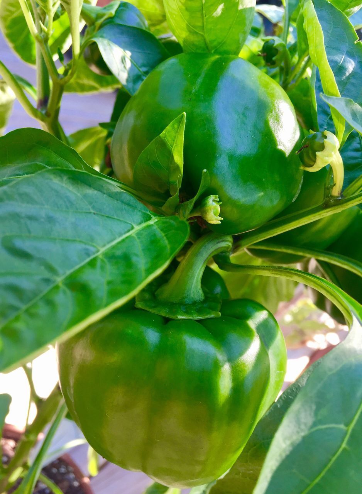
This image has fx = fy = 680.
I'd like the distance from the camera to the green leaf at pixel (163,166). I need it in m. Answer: ~0.244 meters
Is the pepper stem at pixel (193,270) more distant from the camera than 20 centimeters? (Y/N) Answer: Y
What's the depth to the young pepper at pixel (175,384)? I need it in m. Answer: ~0.241 meters
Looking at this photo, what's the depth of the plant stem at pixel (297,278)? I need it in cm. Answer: ~27.0 centimeters
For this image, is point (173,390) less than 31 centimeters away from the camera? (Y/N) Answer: Y
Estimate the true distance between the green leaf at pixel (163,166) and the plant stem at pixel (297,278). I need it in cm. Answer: ~7.1 centimeters
